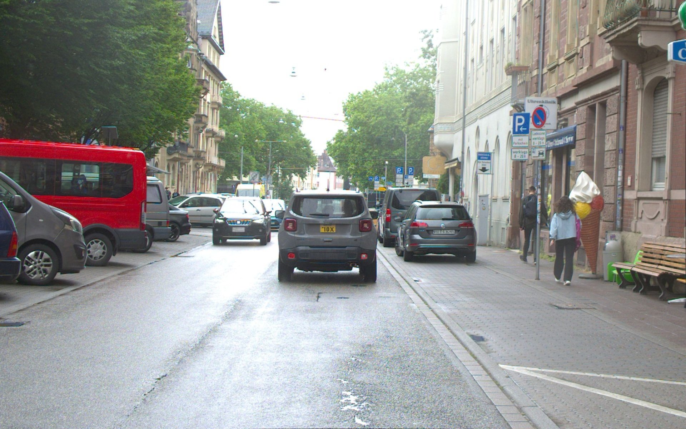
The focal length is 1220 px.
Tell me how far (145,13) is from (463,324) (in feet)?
81.5

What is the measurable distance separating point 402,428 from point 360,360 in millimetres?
3221

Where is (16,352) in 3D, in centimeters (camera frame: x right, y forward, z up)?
(-310, 1173, -135)

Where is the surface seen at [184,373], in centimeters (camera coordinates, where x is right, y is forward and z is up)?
(-135, 1059, -140)

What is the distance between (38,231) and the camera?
19.7 metres

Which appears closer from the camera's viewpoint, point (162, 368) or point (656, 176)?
point (162, 368)

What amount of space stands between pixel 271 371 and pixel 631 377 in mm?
3086

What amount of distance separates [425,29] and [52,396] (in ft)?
222

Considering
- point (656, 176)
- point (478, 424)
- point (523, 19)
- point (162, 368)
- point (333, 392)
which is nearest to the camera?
point (478, 424)

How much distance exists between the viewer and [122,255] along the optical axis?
83.5 feet

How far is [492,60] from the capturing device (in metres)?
48.9

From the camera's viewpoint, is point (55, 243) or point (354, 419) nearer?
point (354, 419)

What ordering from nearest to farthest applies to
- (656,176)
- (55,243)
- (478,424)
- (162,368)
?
(478,424) < (162,368) < (55,243) < (656,176)

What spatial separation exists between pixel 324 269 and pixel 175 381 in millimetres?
11822

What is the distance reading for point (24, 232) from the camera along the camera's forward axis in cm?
1713

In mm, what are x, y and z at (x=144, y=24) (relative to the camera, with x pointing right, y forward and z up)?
(-5864, 36643, 5510)

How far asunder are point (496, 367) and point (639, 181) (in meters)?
13.2

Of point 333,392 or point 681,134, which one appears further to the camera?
point 681,134

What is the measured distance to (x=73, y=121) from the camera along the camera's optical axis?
36.8 metres

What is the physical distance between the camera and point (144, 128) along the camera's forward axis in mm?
54206

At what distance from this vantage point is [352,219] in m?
21.3

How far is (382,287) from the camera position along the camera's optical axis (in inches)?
830

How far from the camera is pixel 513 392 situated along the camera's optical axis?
9666mm
